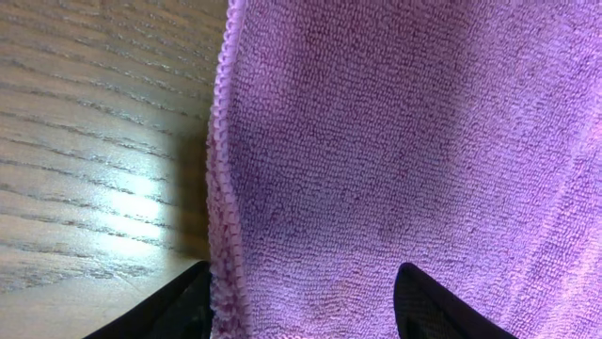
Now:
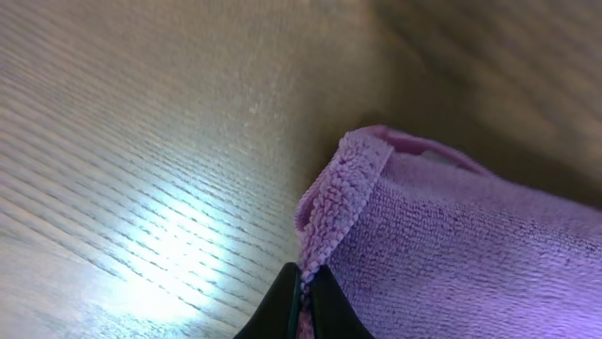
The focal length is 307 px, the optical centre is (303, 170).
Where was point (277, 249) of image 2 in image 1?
[114, 94]
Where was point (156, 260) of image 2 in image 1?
out of view
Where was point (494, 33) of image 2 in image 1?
out of view
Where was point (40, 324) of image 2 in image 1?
out of view
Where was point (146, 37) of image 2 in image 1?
out of view
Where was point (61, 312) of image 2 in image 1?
out of view
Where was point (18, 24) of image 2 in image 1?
out of view
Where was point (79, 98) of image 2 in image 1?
out of view
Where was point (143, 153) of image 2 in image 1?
out of view
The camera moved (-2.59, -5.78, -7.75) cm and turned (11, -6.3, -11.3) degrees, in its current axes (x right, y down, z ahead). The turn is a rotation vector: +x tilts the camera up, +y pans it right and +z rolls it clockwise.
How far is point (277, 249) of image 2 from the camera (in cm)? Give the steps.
Same point in image 1: (114, 94)
Lens distortion: small
Corrected for the turn = (114, 94) rotated by (-11, 6.3, 11.3) degrees = (174, 128)
Disparity in y = 128 - 249 = -121 px
Pixels from centre = 128 - 170 = -42 px
Depth = (focal length * move down - pixels from centre * move ahead) / disparity = (307 * (-5.78) - (-42) * (-7.75)) / (-121) = (-1774.46 - 325.5) / (-121) = -2099.96 / (-121) = 17.4 cm
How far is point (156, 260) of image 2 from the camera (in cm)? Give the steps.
Same point in image 1: out of view, so can't triangulate
Estimated depth ≈ 16.8 cm
